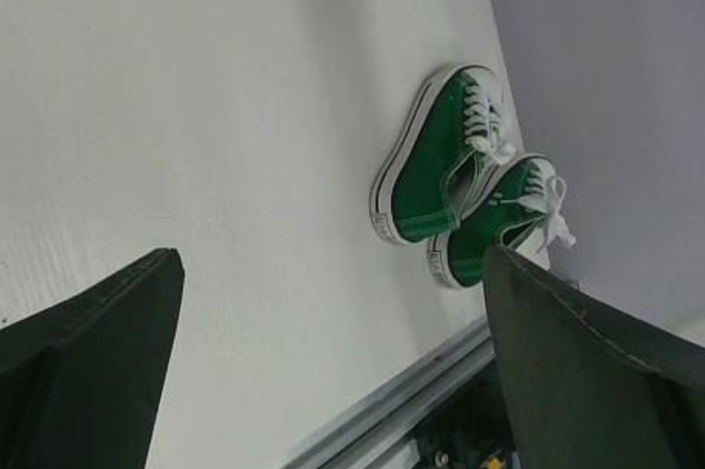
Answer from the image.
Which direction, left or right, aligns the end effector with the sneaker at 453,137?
right

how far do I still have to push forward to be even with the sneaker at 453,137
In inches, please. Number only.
12.4

